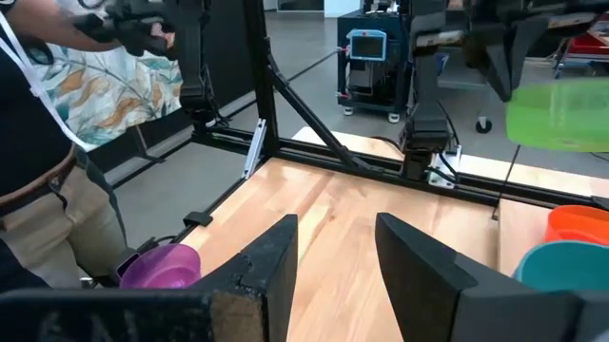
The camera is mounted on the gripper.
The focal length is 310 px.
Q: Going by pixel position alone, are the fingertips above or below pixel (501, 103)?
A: Below.
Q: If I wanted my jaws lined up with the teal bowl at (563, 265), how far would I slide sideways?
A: Right by 25.9 centimetres.
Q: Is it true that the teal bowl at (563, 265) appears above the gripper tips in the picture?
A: No.
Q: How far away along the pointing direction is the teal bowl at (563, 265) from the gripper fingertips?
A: 17.0 centimetres.
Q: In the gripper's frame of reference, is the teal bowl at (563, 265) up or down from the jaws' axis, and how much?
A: Down by 14.5 centimetres.
